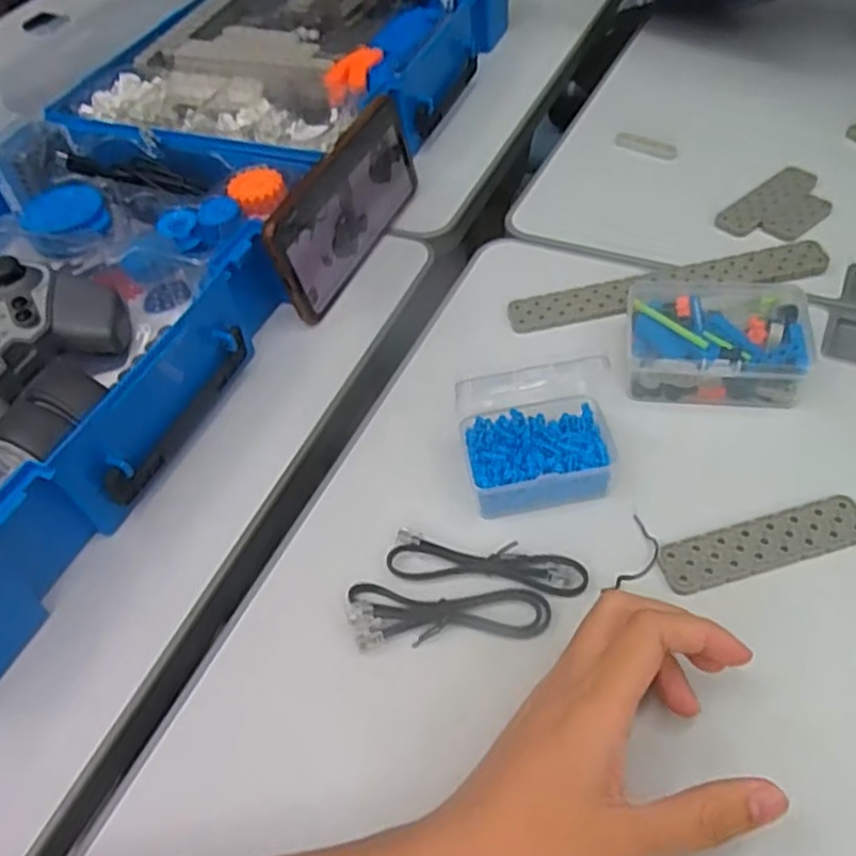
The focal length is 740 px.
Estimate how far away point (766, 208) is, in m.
0.50
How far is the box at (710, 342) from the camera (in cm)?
41.7
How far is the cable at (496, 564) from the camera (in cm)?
35.8
